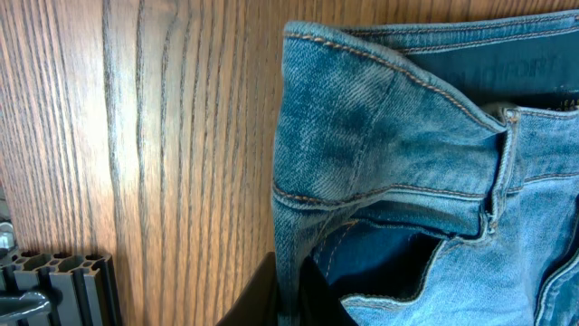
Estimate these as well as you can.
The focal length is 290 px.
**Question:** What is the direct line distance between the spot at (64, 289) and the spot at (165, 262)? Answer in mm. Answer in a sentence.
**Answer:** In the real scene, the spot at (64, 289) and the spot at (165, 262) are separated by 58 mm, point to point.

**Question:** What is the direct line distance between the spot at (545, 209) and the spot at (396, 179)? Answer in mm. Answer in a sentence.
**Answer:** In the real scene, the spot at (545, 209) and the spot at (396, 179) are separated by 107 mm, point to point.

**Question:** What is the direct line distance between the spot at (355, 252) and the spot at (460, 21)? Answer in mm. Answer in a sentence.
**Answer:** In the real scene, the spot at (355, 252) and the spot at (460, 21) are separated by 138 mm, point to point.

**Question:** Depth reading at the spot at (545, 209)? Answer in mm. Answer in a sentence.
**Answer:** The z-distance from the camera to the spot at (545, 209) is 185 mm.

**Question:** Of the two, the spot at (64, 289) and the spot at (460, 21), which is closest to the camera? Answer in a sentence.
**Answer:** Comparing the spot at (64, 289) with the spot at (460, 21), the nearer to the camera is the spot at (460, 21).

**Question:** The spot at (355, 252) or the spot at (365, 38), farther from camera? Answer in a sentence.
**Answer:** Looking at the spot at (355, 252) and the spot at (365, 38), the one further back is the spot at (355, 252).

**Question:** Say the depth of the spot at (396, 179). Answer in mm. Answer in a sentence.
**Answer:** The range from the camera to the spot at (396, 179) is 164 mm.

